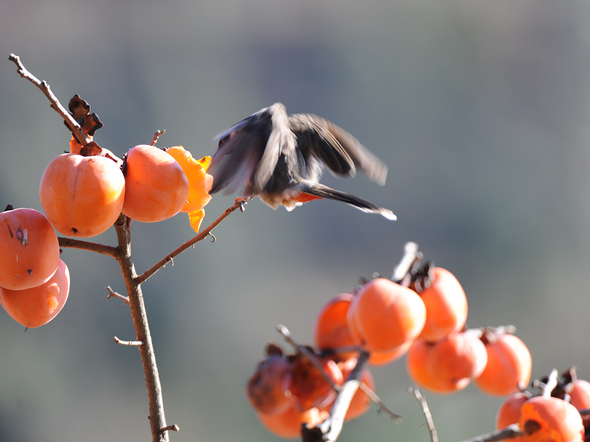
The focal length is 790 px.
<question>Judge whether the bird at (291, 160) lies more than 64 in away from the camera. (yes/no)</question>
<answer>no</answer>
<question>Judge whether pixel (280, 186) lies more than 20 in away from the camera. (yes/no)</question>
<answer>yes</answer>
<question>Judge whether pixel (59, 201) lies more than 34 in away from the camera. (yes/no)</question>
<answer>no</answer>
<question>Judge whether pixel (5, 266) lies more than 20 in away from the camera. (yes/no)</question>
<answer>no</answer>
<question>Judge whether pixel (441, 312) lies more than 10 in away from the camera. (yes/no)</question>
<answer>yes</answer>
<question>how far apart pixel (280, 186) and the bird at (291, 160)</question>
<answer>2.5 cm</answer>
